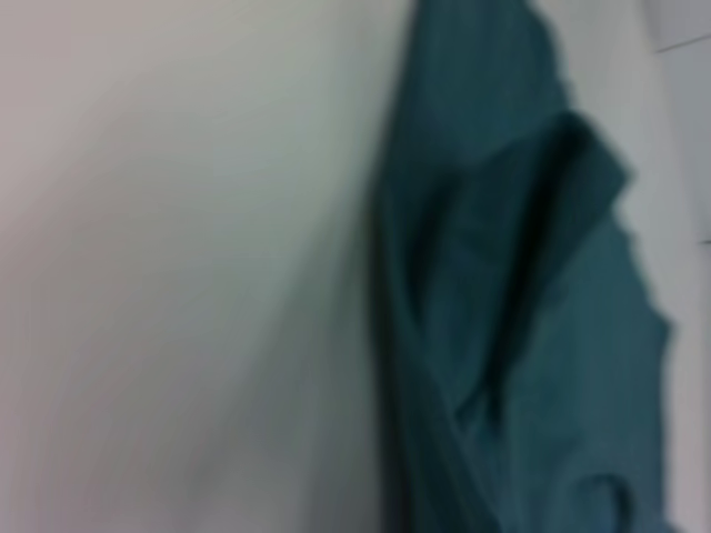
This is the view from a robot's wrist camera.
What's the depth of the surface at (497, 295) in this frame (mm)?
About 337 millimeters from the camera.
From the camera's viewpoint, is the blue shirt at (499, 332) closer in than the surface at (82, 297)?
no
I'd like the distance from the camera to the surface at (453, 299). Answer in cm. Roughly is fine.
30 centimeters.
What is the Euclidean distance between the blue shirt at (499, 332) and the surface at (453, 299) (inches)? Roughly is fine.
About 2 inches.
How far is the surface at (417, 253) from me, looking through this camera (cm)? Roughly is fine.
Close to 28 centimeters.
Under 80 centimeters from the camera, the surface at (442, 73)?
yes
